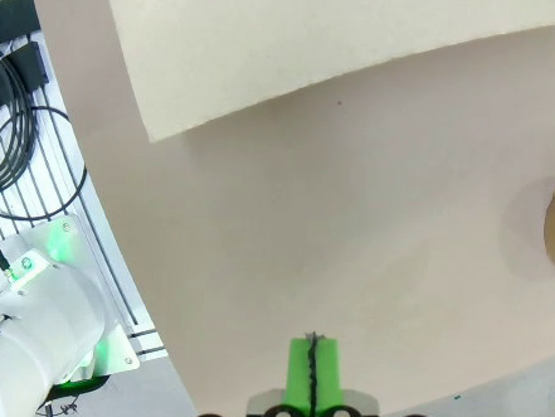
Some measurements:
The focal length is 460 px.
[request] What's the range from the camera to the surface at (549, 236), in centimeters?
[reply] Depth: 38.8 cm.
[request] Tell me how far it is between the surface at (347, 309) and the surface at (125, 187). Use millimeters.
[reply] approx 238 mm
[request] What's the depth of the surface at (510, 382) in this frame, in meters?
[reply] Maybe 1.475 m.
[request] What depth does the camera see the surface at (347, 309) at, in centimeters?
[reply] 42.0 cm from the camera.
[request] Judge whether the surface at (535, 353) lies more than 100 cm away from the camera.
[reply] No.
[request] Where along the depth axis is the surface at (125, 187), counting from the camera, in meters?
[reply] The surface at (125, 187) sits about 0.392 m away.
